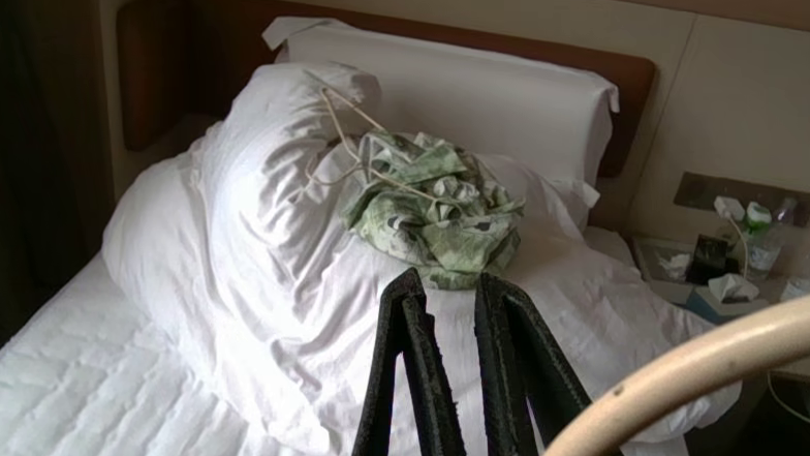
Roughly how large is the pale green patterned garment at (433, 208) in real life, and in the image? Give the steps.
Actual size ≈ 27.3 cm
Edge pixels: (361, 157), (509, 261)
Size in the image = sqrt((509 - 361)^2 + (261 - 157)^2) = 181 px
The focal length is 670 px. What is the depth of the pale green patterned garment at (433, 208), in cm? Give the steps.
Depth = focal length * actual size / size in the image = 670 * 27.3 / 181 = 101.1 cm
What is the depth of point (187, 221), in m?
1.159
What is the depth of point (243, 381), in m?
1.038
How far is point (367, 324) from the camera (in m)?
0.957
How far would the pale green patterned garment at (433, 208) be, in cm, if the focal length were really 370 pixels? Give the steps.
Depth = focal length * actual size / size in the image = 370 * 27.3 / 181 = 55.8 cm
